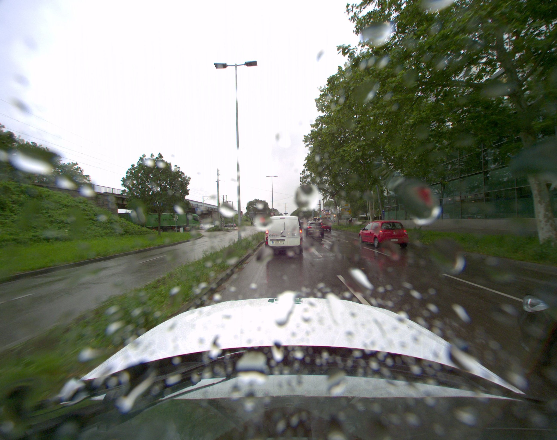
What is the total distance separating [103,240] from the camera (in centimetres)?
1680

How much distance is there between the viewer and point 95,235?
17749 mm

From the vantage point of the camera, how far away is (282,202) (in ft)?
29.5

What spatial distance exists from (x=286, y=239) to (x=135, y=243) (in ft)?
39.3

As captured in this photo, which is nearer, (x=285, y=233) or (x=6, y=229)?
(x=285, y=233)

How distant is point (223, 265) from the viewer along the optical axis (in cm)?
622

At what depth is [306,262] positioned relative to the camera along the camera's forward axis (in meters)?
8.77

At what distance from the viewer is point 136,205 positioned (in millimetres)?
20226

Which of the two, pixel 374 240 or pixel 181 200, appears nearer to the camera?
pixel 374 240

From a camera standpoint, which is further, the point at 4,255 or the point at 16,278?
the point at 4,255

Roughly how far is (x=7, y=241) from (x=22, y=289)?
7922mm

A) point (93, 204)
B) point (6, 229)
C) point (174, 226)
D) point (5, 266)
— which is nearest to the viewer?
point (5, 266)

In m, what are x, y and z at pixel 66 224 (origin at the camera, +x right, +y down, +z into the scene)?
(-18.87, 0.47, 18.24)

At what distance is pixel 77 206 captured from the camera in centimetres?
2223

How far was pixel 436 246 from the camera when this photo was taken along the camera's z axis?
10.4 m

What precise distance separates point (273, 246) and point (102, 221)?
2204 centimetres

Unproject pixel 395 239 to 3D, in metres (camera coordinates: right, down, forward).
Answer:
(5.81, 1.05, 10.67)

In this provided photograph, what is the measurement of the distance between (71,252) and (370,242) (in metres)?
16.6

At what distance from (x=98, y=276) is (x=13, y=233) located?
1336 cm

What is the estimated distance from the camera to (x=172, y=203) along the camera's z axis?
24662 millimetres

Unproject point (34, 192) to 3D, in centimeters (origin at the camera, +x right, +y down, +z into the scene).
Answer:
(-2265, -240, 1904)

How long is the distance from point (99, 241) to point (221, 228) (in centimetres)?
2697

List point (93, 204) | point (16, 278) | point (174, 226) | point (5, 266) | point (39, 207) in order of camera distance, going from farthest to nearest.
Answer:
1. point (174, 226)
2. point (93, 204)
3. point (39, 207)
4. point (5, 266)
5. point (16, 278)
